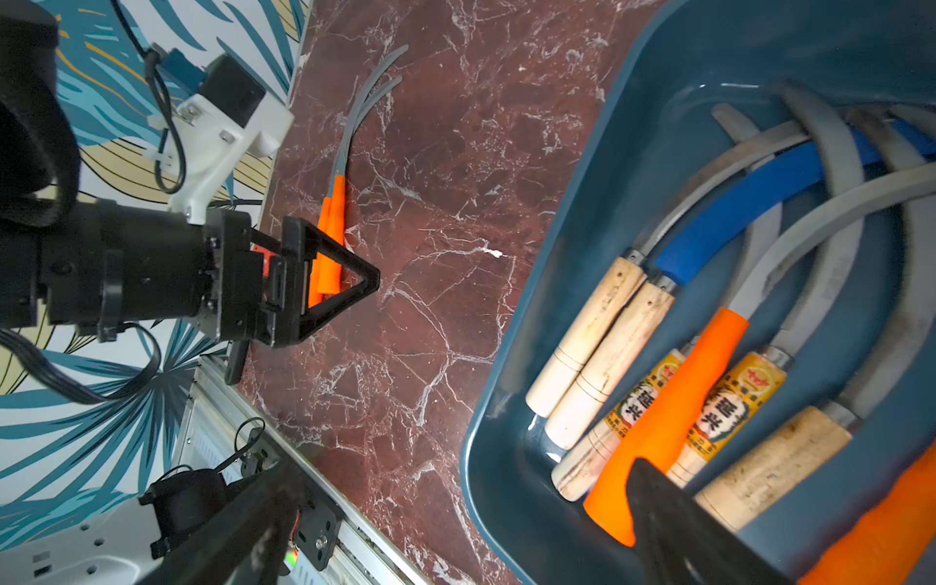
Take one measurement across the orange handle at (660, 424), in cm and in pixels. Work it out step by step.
True size ≈ 14.3 cm
Endpoints: (605, 530), (721, 308)
Apparent size = √((721 - 605)² + (530 - 308)²) = 250 px
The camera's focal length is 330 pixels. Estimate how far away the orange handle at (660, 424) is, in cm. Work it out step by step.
Distance = focal length · true size / apparent size = 330 · 14.3 / 250 = 18.9 cm
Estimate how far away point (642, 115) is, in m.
0.229
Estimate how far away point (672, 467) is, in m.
0.207
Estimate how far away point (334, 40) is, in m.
0.470
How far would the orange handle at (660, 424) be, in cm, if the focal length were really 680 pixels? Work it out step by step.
Distance = focal length · true size / apparent size = 680 · 14.3 / 250 = 38.9 cm
